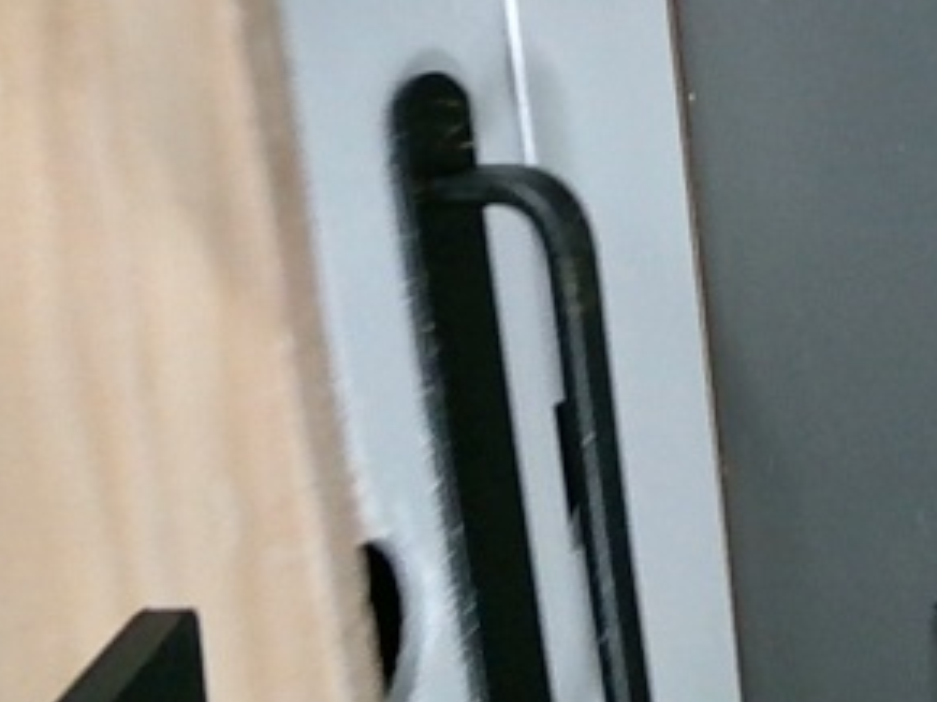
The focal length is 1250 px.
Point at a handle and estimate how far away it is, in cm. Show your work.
Position in the image: (452, 188)
Opposite edges: (459, 517), (622, 494)
Apparent size = sqrt((622 - 459)^2 + (517 - 494)^2) = 165 px
Physical size: about 3.7 cm
Distance = focal length * physical size / apparent size = 1250 * 3.7 / 165 = 28.0 cm
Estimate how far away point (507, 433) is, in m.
0.281
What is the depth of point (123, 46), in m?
0.221
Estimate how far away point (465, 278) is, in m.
0.268
